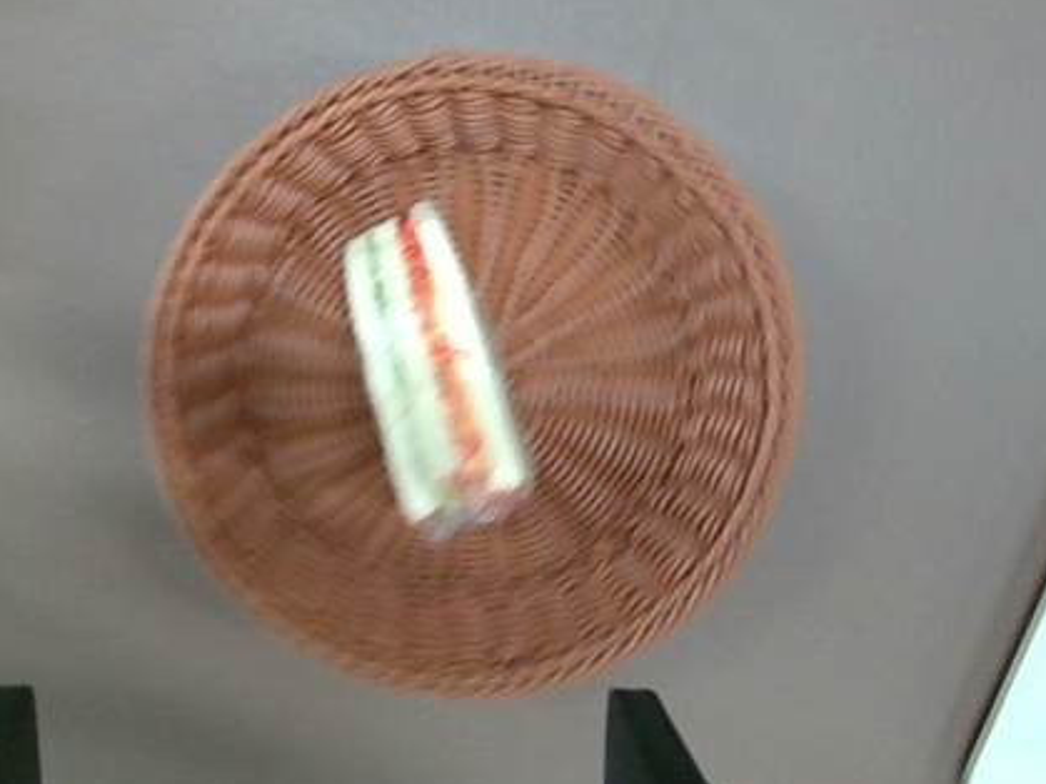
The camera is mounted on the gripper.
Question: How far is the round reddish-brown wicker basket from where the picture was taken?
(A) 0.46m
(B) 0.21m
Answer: (A) 0.46m

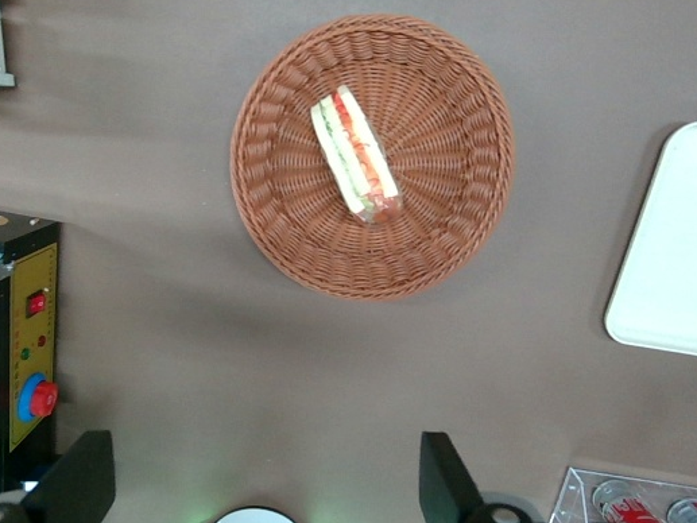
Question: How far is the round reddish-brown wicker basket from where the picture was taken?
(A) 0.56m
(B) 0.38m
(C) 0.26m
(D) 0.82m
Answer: (A) 0.56m

